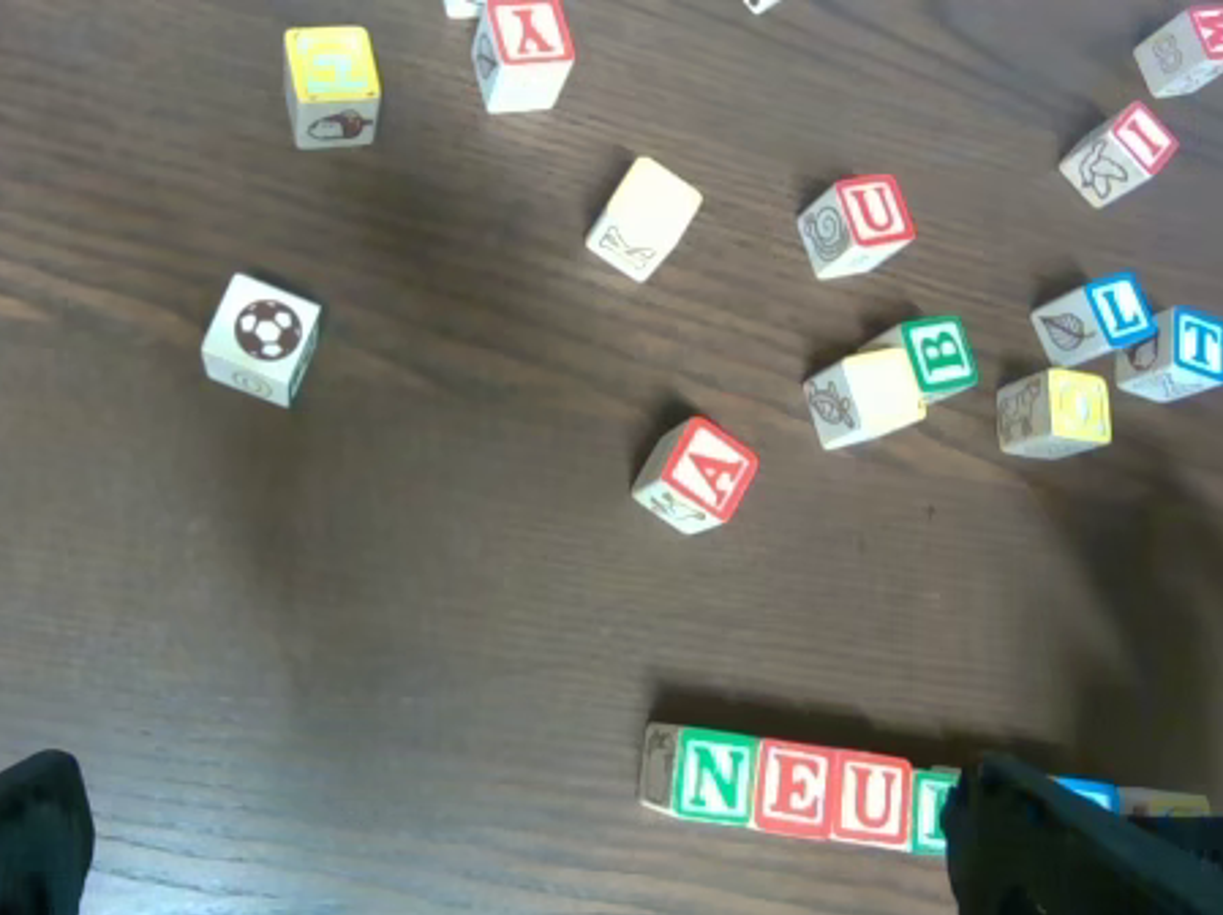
Which side of the wooden cube at <1123, 151>, right or left from the camera's view, is nearer to the J-marked block at <633, 235> for a hand to reach in?
[1] right
[2] left

2

Is the x-value of the wooden cube at <1123, 151> larger than that of the J-marked block at <633, 235> in the image?
[1] no
[2] yes

2

